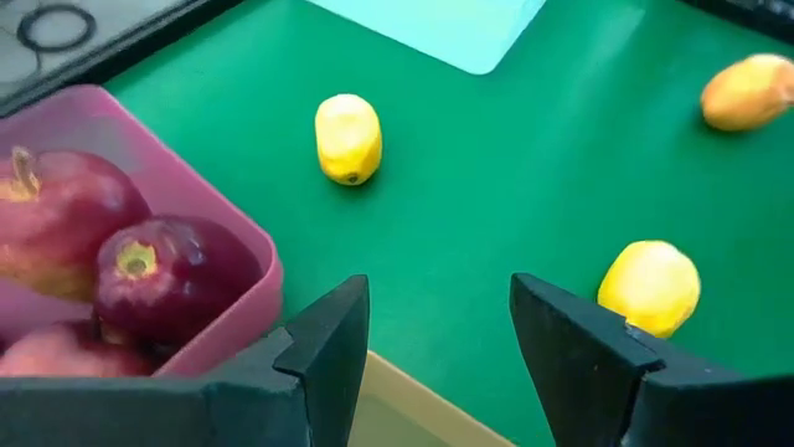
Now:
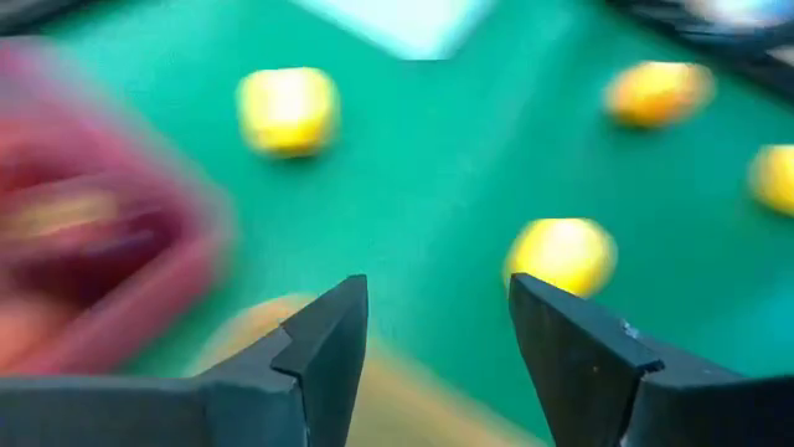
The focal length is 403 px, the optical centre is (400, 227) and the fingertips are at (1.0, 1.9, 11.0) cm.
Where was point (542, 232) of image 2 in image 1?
[623, 260]
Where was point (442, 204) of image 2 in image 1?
[507, 228]
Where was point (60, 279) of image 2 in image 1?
[140, 328]
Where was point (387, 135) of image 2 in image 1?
[448, 155]
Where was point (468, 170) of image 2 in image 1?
[534, 190]
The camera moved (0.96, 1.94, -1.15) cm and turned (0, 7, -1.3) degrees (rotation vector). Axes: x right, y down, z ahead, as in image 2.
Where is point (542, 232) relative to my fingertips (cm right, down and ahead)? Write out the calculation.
Match in image 1: (623, 260)
Lens distortion: small
Corrected for the turn = (623, 260) rotated by (0, -7, 1.3) degrees = (562, 262)
Disparity in y = 262 - 232 = 30 px
Pixels from centre = 262 - 227 = 35 px
Depth = (focal length * move down - pixels from centre * move ahead) / disparity = (403 * 1.94 - 35 * (-1.15)) / 30 = (781.82 - (-40.25)) / 30 = 822.07 / 30 = 27.4 cm
Right of the camera = (x - centre x) * depth / focal length = (542 - 400) * 27.4 / 403 = 9.7 cm
Down from the camera = (y - centre y) * depth / focal length = (232 - 227) * 27.4 / 403 = 0.3 cm
Offset = (right, down, depth) - fingertips = (9.7, 0.3, 27.4) - (1.0, 1.9, 11.0) = (8.7, -1.6, 16.4) cm
Is that point where the fingertips would close? no
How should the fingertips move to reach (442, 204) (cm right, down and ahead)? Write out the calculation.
Match in image 1: (507, 228)
Lens distortion: small
Corrected for the turn = (507, 228) rotated by (0, -7, 1.3) degrees = (456, 230)
Disparity in y = 230 - 204 = 26 px
Pixels from centre = 230 - 227 = 3 px
Depth = (focal length * move down - pixels from centre * move ahead) / disparity = (403 * 1.94 - 3 * (-1.15)) / 26 = (781.82 - (-3.45)) / 26 = 785.27 / 26 = 30.2 cm
Right of the camera = (x - centre x) * depth / focal length = (442 - 400) * 30.2 / 403 = 3.1 cm
Down from the camera = (y - centre y) * depth / focal length = (204 - 227) * 30.2 / 403 = -1.7 cm
Offset = (right, down, depth) - fingertips = (3.1, -1.7, 30.2) - (1.0, 1.9, 11.0) = (2.1, -3.6, 19.2) cm
Is that point where the fingertips would close? no
